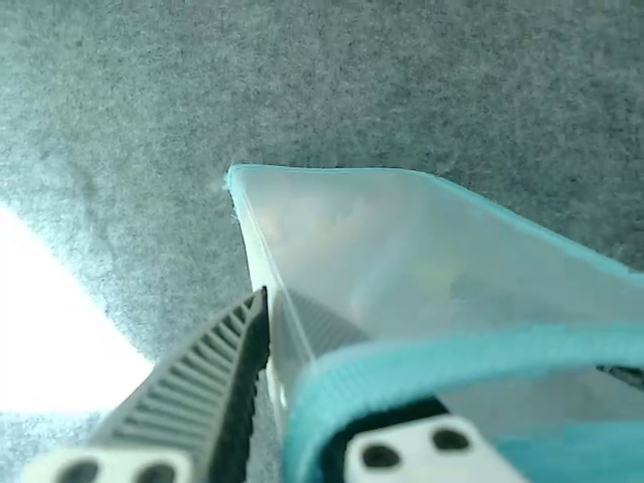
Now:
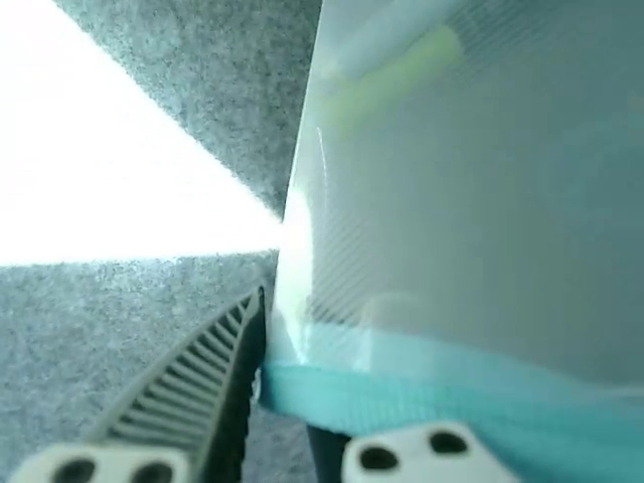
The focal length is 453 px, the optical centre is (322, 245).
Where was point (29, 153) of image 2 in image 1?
[25, 325]
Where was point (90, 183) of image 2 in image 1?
[59, 349]
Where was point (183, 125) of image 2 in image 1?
[129, 317]
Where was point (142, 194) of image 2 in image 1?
[92, 359]
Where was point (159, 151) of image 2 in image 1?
[110, 332]
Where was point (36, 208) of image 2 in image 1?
[18, 362]
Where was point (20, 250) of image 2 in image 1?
out of view
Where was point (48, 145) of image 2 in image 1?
[39, 321]
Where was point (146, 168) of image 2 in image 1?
[99, 342]
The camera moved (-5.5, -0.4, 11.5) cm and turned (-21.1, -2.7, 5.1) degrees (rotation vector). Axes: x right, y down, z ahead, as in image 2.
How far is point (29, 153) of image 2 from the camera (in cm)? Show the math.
Same point in image 1: (25, 325)
Lens distortion: small
With the camera's turn undone = (25, 325) rotated by (21.1, 2.7, -5.1) degrees = (57, 181)
Shift in x = 57 - 29 = 28 px
Pixels from centre = 57 - 322 = -265 px
Depth = (focal length · move right - pixels from centre · move ahead) / shift = (453 · (-5.5) - (-265) · 11.5) / 28 = (-2491.5 - (-3047.5)) / 28 = 556 / 28 = 19.9 cm
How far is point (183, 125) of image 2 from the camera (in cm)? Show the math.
Same point in image 1: (129, 317)
Lens distortion: small
With the camera's turn undone = (129, 317) rotated by (21.1, 2.7, -5.1) degrees = (153, 164)
Shift in y = 164 - 125 = 39 px
Pixels from centre = 164 - 245 = -81 px
Depth = (focal length · move down - pixels from centre · move ahead) / shift = (453 · (-0.4) - (-81) · 11.5) / 39 = (-181.2 - (-931.5)) / 39 = 750.3 / 39 = 19.2 cm
